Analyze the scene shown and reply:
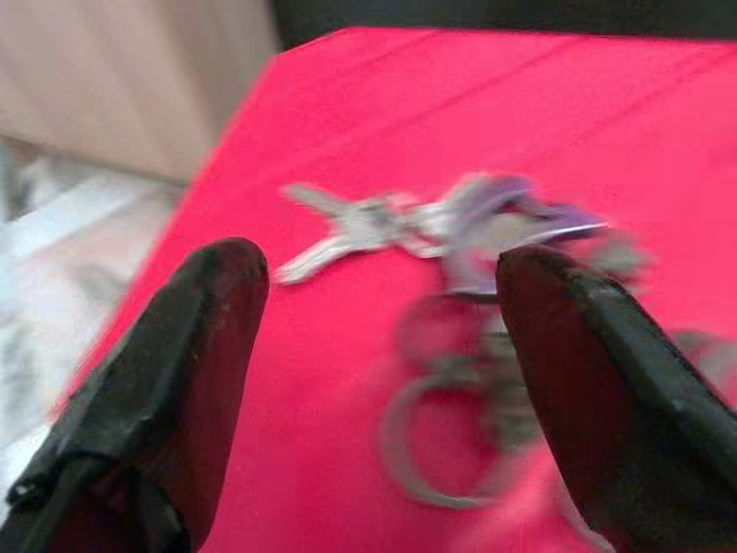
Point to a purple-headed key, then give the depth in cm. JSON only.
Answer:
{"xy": [489, 203], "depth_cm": 15.0}

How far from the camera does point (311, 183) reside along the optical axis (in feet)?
0.572

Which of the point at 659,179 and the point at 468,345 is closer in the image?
the point at 468,345

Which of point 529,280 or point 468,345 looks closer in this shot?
point 529,280

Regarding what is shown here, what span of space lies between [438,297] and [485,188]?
44 millimetres

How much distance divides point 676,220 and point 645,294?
1.25 inches

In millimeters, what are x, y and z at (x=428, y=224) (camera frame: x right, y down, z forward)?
(19, -14, 148)

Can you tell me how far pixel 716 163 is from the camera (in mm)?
158

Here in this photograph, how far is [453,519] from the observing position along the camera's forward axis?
3.96 inches

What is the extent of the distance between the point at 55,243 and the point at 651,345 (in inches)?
37.25

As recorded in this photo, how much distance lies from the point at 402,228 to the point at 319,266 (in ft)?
0.096

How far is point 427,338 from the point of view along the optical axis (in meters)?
0.129

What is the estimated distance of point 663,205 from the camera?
149mm

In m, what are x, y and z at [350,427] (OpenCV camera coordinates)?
(-0.004, 0.039, 0.116)

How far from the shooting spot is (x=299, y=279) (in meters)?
0.146

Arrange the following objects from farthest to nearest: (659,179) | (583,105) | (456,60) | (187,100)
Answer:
(187,100), (456,60), (583,105), (659,179)

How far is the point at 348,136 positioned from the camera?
0.189 metres

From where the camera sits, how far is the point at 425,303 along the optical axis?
0.136 m
